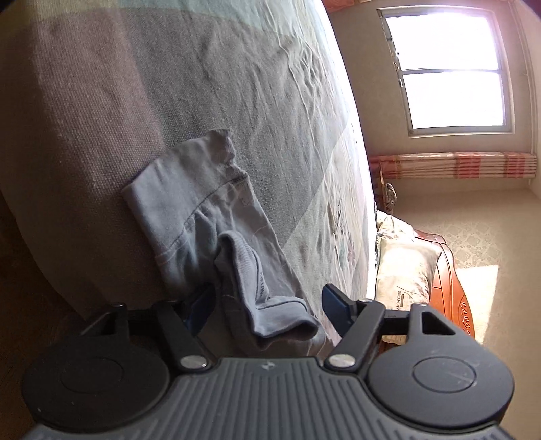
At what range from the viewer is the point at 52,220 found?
7.8 centimetres

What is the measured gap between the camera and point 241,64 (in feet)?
0.640

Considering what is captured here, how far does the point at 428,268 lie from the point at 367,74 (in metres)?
1.900

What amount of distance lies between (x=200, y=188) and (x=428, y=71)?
9.277ft

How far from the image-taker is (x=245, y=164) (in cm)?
20.2

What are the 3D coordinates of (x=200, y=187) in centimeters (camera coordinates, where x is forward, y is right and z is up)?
(14.3, -4.0, 2.4)

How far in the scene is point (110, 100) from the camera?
0.094m

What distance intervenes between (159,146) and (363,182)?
0.980 meters

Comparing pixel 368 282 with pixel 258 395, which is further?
pixel 368 282

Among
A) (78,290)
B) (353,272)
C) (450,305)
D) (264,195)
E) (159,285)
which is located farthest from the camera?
(450,305)

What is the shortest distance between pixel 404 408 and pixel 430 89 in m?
2.903

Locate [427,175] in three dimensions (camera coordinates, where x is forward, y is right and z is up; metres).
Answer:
(2.242, 1.692, 0.556)

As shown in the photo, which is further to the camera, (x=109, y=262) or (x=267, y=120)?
(x=267, y=120)

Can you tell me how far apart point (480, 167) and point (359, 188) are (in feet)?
7.411

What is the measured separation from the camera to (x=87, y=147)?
8.6 cm

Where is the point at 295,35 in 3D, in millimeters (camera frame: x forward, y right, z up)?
(343, 47, 336)

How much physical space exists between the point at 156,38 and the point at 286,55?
240 mm

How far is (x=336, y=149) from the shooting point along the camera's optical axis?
519mm

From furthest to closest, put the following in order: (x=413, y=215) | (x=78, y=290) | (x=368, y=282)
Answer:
(x=413, y=215), (x=368, y=282), (x=78, y=290)

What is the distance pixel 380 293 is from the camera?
1.198 m

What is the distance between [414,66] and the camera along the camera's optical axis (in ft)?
6.062

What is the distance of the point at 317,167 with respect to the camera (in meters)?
0.360

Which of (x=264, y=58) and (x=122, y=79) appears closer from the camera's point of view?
(x=122, y=79)
